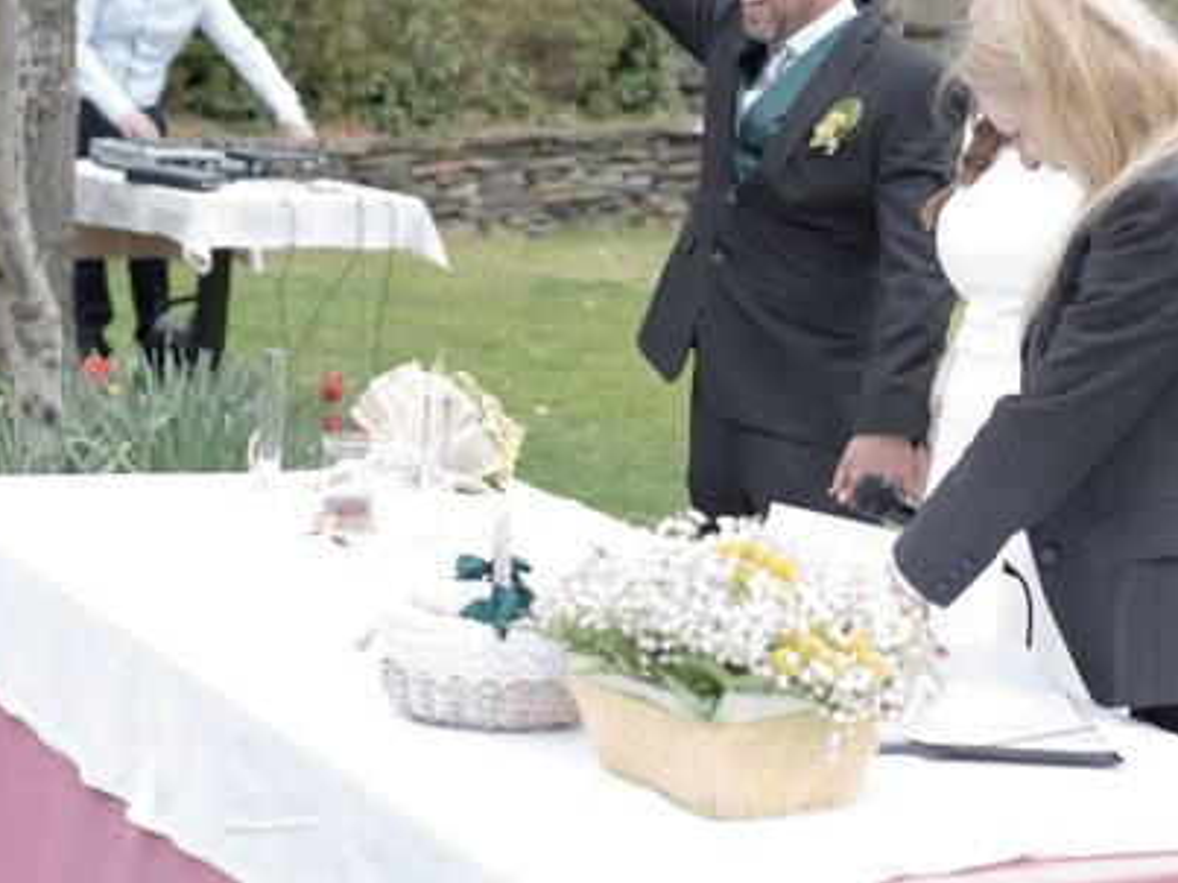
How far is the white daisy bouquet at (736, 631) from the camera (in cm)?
278.5
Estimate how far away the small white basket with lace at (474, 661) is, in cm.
307.4
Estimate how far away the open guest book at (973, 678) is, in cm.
315.8
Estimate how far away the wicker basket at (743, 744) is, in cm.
276.4
